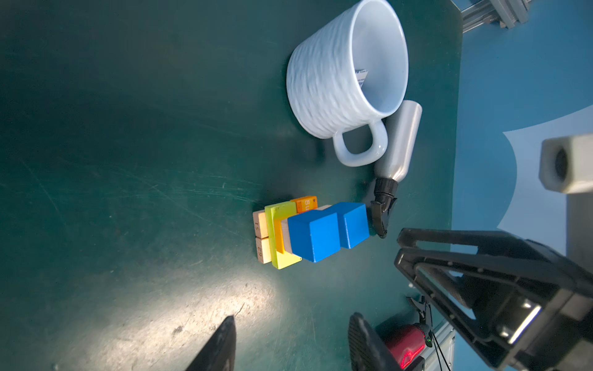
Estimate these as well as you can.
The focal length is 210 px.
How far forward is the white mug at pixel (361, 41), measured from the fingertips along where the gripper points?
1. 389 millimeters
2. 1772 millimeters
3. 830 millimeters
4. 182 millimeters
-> 4
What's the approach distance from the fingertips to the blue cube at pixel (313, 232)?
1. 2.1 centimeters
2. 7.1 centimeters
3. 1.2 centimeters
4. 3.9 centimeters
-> 2
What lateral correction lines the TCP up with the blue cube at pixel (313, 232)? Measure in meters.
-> Right: 0.018 meters.
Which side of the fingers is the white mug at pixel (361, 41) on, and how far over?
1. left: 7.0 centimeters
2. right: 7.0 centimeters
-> 2
